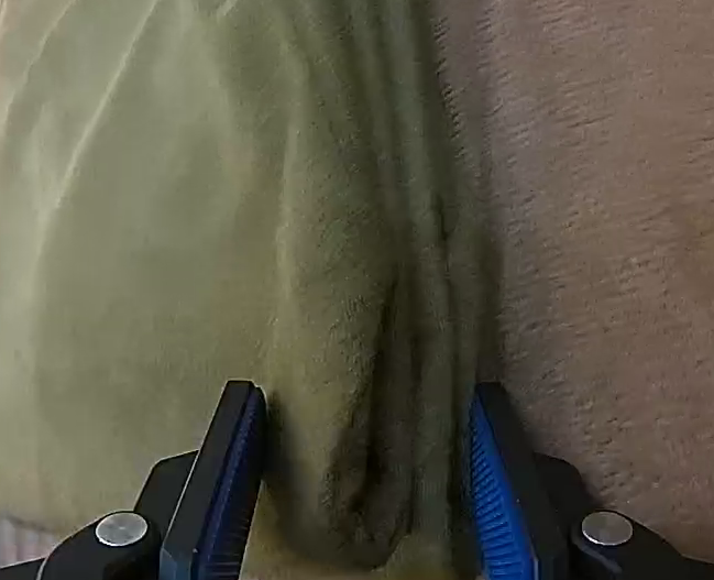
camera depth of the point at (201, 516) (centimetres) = 9
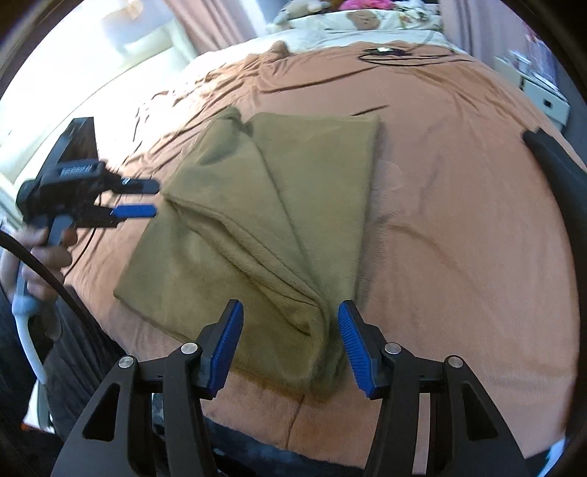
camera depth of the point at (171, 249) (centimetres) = 23
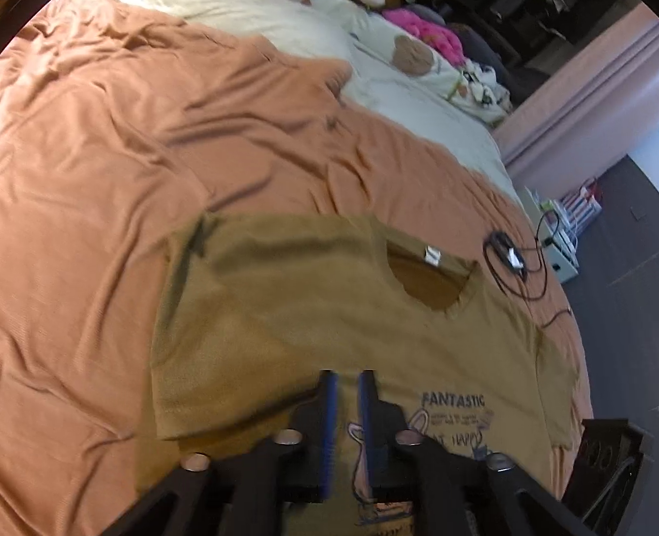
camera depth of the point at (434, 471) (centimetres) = 6
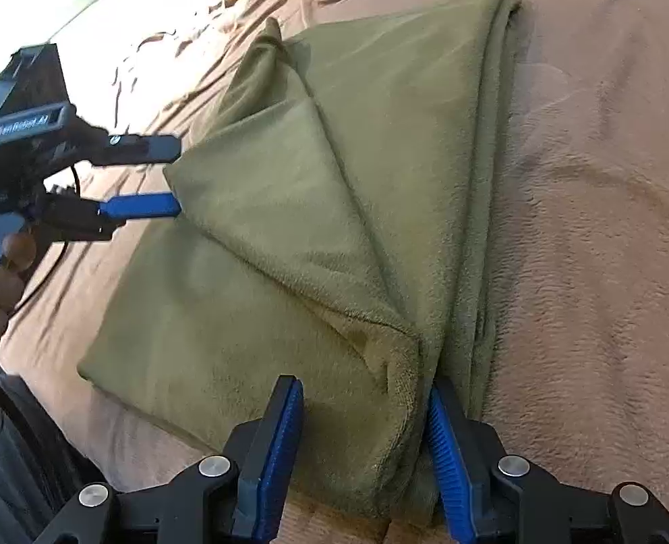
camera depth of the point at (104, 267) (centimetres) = 39
